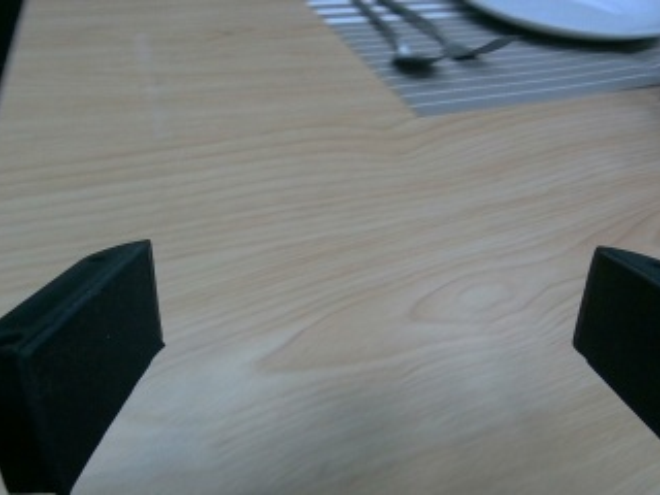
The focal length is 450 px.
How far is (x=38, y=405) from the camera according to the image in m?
0.058

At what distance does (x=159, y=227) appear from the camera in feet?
0.607

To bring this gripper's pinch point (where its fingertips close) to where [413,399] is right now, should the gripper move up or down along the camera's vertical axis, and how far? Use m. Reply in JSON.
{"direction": "down", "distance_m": 0.041}

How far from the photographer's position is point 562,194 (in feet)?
0.728

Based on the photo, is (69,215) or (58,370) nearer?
(58,370)

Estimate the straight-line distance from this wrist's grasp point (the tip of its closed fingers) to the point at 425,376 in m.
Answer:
0.054

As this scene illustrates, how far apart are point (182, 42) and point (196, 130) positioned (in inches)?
4.84

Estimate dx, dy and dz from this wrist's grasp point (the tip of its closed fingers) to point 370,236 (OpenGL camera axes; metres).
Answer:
(0.008, 0.011, -0.078)

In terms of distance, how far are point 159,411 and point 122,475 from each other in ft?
0.062

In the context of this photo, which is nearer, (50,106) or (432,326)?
(432,326)

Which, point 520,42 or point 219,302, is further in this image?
point 520,42

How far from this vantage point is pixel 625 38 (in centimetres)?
34.5

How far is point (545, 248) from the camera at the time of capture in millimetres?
193

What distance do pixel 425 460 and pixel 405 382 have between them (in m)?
0.024

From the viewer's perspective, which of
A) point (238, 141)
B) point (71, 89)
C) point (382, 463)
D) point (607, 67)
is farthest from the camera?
point (607, 67)

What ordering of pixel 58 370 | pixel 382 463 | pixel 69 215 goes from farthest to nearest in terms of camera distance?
1. pixel 69 215
2. pixel 382 463
3. pixel 58 370

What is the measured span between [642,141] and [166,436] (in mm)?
294

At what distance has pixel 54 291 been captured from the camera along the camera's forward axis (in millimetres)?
70

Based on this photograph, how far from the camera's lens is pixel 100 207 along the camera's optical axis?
0.191m

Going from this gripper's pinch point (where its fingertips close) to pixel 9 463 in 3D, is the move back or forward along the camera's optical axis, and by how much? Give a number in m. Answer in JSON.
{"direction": "back", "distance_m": 0.053}

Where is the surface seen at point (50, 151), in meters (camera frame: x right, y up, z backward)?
(-0.137, 0.047, -0.215)

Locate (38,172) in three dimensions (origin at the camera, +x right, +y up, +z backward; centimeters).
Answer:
(-13.5, 3.5, -20.4)

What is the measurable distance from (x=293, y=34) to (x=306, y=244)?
0.750 ft

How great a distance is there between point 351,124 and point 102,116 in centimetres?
13.8

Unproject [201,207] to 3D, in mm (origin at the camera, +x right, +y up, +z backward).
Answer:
(-57, 18, -196)

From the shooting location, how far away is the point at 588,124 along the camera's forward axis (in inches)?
10.82

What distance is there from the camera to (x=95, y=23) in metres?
0.332
